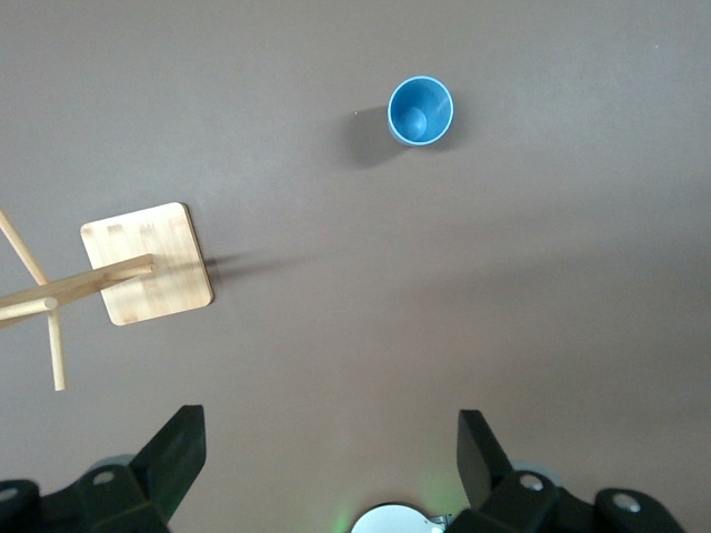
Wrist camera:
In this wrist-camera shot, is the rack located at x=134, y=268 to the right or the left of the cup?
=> left
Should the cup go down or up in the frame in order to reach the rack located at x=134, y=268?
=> down
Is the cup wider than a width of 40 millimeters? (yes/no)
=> yes
